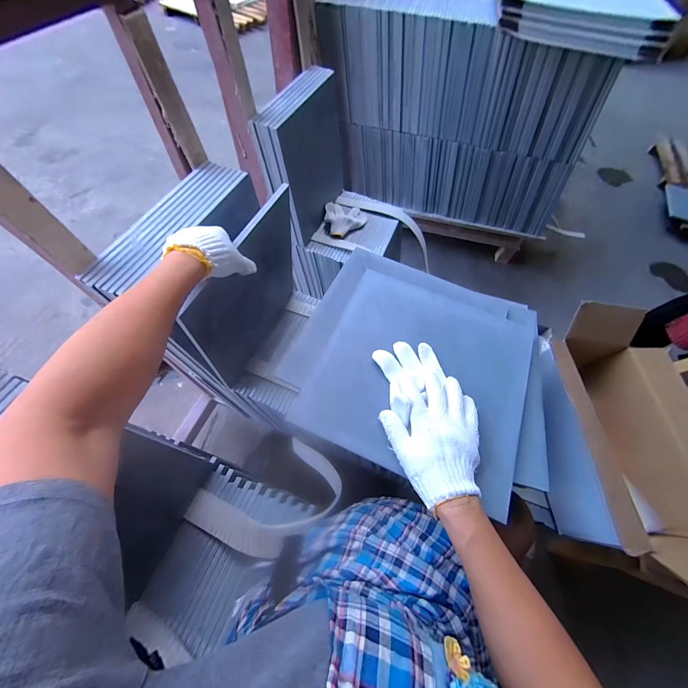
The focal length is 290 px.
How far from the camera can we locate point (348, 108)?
1.11m

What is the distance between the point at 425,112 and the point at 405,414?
120.2cm

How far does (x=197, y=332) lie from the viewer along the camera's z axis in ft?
1.39

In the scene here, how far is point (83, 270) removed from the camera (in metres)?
0.40

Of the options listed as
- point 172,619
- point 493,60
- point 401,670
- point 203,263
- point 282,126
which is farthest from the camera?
point 493,60

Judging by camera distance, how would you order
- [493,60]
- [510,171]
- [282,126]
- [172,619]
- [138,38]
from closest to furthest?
[138,38]
[172,619]
[282,126]
[493,60]
[510,171]

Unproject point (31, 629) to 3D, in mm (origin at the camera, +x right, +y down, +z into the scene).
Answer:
(-131, 120, 122)

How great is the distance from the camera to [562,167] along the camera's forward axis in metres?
1.12

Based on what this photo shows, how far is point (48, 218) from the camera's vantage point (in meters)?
0.35

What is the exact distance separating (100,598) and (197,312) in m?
0.32

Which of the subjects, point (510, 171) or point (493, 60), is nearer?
point (493, 60)

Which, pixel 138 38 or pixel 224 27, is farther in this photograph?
pixel 224 27

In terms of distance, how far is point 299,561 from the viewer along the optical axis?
42.6 centimetres

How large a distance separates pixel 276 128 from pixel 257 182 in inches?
5.98

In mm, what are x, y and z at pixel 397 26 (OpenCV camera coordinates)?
(169, -1004, 918)

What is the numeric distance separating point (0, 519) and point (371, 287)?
46.9 centimetres

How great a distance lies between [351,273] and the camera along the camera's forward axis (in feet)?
1.76

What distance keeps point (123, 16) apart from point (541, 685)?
842 millimetres

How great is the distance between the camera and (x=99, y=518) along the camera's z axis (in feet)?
0.58

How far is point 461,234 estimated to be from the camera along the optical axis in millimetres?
1437

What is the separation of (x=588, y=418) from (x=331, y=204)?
0.85m

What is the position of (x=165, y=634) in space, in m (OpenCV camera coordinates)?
(-0.276, 0.450, 0.450)

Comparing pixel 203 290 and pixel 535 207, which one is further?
pixel 535 207
